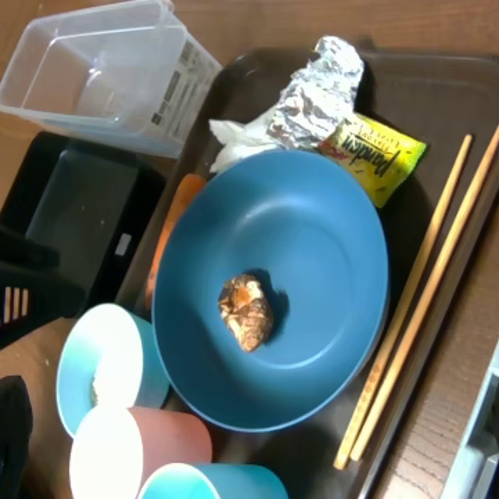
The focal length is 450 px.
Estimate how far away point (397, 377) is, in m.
0.289
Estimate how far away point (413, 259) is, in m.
0.307
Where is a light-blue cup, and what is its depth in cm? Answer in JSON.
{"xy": [223, 478], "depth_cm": 27.2}
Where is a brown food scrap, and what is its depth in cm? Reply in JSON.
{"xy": [246, 312], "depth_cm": 34.4}
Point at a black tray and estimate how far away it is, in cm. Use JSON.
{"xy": [442, 96], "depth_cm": 32.7}
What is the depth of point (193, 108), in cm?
45.8
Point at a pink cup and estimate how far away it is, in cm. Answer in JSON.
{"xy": [135, 438], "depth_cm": 30.6}
